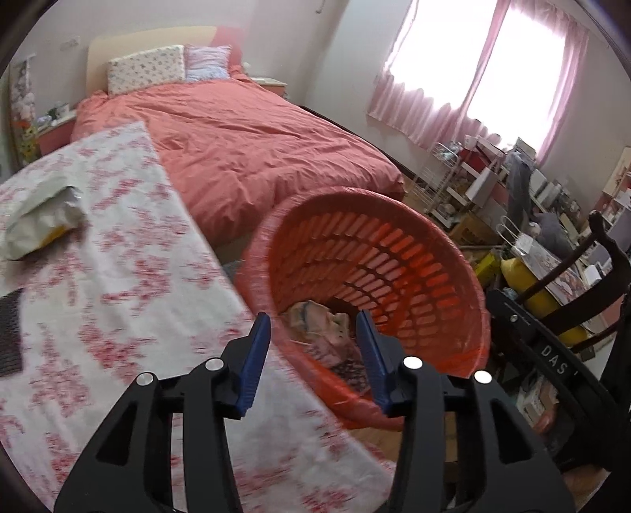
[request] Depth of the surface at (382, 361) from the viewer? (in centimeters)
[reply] 8.1 centimeters, roughly.
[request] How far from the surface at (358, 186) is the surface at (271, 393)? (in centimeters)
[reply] Around 93.2 centimeters, point to point.
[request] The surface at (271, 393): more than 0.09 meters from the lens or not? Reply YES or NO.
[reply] YES
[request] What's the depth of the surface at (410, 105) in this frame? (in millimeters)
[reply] 1946 millimeters from the camera.
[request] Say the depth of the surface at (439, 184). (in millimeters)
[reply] 2030 millimeters from the camera.
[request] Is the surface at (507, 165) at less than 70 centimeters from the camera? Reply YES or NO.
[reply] NO
